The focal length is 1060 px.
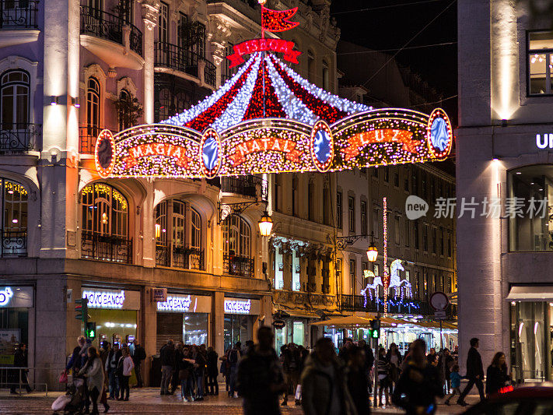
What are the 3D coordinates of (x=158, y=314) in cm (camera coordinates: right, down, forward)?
(-446, 405, 4002)

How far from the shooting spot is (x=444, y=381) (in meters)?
34.7

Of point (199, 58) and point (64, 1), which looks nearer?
point (64, 1)

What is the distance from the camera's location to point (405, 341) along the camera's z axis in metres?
66.8

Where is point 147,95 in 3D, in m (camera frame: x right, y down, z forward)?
(-4.76, -4.13, 39.11)

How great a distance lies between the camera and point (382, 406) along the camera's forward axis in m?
29.1

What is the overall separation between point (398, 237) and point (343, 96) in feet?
34.7

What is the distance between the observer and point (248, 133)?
27.8 metres

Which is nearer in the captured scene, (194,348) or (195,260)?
(194,348)

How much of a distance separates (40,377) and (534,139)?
658 inches

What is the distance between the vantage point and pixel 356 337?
203ft

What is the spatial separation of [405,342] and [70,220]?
36224 millimetres

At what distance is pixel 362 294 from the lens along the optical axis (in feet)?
202

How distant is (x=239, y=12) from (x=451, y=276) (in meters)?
38.4

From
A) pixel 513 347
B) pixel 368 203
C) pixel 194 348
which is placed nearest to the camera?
pixel 513 347

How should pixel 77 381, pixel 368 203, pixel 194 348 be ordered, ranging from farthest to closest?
pixel 368 203 > pixel 194 348 > pixel 77 381

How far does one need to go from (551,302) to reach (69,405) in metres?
12.4

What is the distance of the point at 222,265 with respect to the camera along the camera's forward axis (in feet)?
146

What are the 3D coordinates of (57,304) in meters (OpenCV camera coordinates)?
(-6.95, 3.06, 33.63)

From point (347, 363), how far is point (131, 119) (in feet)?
75.3

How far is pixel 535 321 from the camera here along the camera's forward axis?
27.5 m

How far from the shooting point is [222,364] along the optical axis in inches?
1470

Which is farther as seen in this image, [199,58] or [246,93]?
[199,58]
